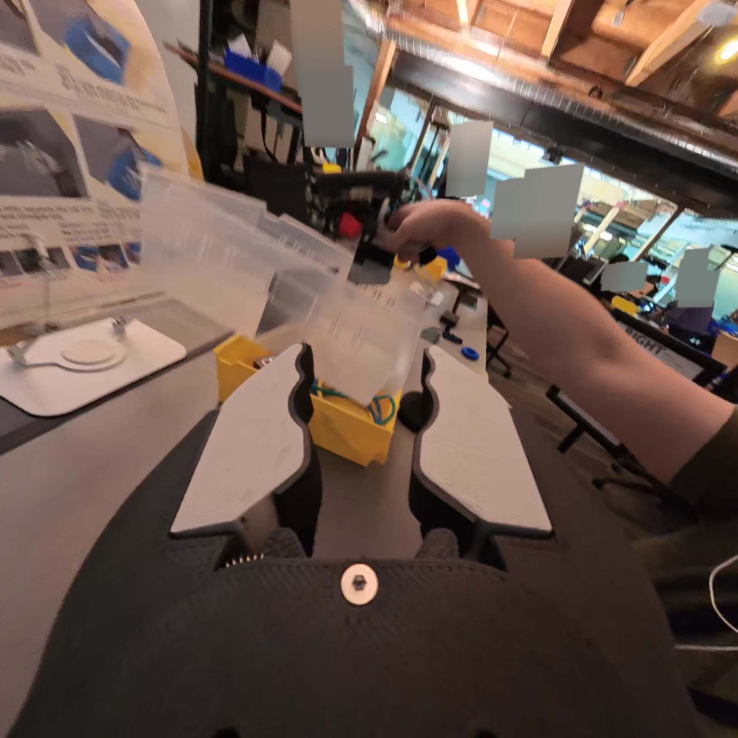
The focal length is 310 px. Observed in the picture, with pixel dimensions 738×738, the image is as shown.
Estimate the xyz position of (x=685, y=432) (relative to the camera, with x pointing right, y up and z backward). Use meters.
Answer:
(0.343, -0.069, -0.336)

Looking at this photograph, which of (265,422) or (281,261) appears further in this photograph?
(281,261)

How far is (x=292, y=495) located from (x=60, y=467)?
17.27 inches

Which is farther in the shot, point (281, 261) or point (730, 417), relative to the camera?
point (730, 417)

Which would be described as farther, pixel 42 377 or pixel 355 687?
pixel 42 377

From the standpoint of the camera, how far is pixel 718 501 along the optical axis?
1.097ft

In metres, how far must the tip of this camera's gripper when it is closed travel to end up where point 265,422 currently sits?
0.068

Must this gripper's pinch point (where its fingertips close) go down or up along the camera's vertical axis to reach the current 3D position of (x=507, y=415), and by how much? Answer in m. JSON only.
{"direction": "down", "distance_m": 0.022}

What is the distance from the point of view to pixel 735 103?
3.820m

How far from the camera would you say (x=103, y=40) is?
340mm

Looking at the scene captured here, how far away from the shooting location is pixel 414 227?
40.2 cm

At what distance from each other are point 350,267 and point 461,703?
464 millimetres

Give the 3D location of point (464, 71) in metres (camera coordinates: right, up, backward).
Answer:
(1.487, 4.617, -4.802)

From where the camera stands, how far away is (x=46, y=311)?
32.1cm

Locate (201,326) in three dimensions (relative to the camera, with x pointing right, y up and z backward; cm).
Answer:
(-34.7, 8.8, -64.1)

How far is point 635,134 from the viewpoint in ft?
14.658

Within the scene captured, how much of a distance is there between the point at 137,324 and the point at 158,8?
554.0 cm

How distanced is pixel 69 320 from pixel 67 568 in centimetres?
24.4

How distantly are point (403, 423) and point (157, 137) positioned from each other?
0.581 m

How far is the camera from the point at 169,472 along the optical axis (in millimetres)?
73

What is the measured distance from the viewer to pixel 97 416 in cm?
40.8

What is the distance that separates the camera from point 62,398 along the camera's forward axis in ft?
1.337

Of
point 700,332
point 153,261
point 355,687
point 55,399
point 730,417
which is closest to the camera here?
point 355,687

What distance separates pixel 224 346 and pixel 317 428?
183 mm

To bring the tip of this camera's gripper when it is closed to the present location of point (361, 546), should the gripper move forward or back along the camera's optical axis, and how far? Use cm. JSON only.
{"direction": "forward", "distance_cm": 25.5}

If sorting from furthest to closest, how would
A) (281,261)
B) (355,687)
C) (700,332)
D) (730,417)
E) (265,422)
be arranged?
(700,332)
(730,417)
(281,261)
(265,422)
(355,687)

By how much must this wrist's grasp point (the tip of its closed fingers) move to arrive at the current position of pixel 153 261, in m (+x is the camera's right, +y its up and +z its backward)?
(-0.211, 0.097, -0.161)
